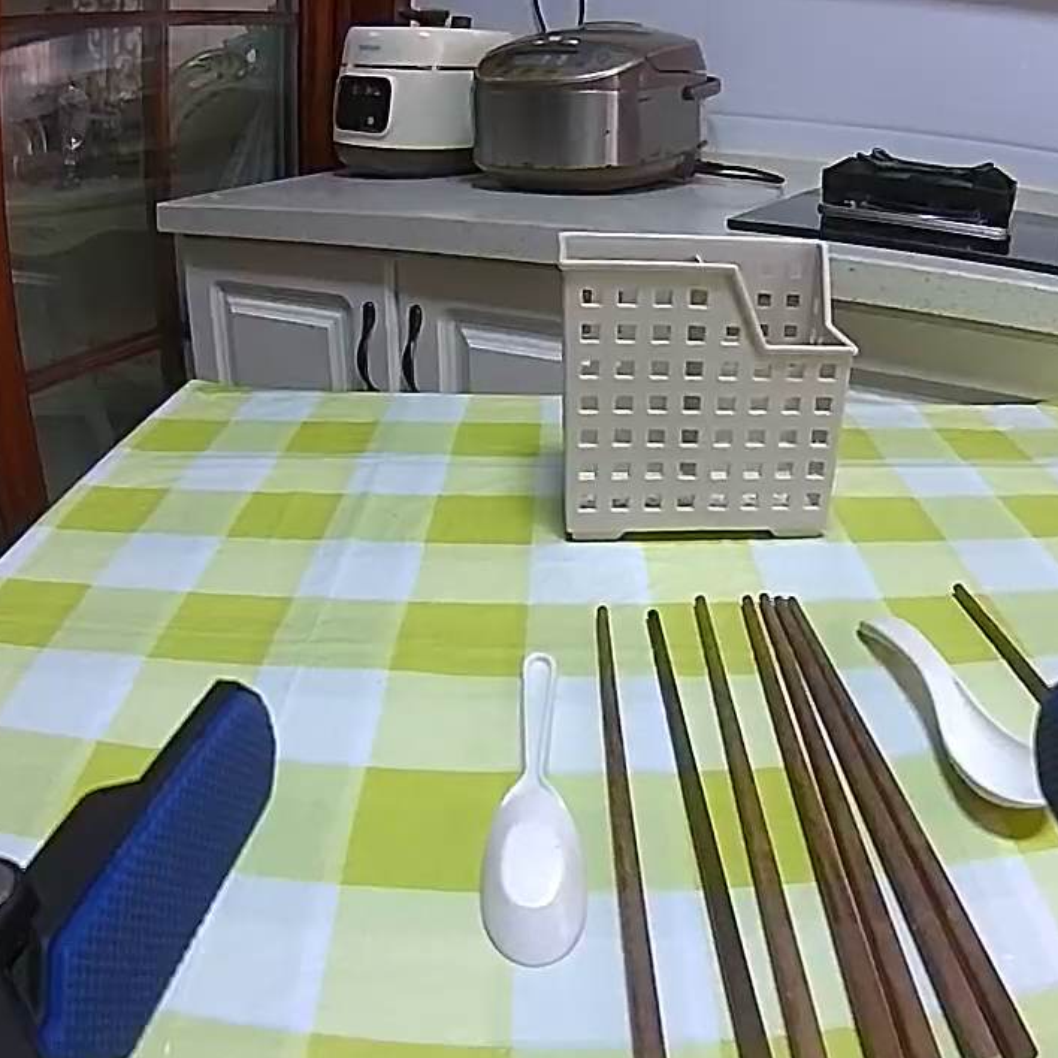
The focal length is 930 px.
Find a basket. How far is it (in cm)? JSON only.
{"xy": [704, 354], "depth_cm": 44.3}
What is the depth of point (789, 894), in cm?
26.3
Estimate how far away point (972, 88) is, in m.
1.205
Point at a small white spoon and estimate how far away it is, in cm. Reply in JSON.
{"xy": [995, 765], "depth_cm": 30.4}
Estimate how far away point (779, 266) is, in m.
0.509
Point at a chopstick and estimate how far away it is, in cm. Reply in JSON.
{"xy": [746, 1021], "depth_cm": 21.7}
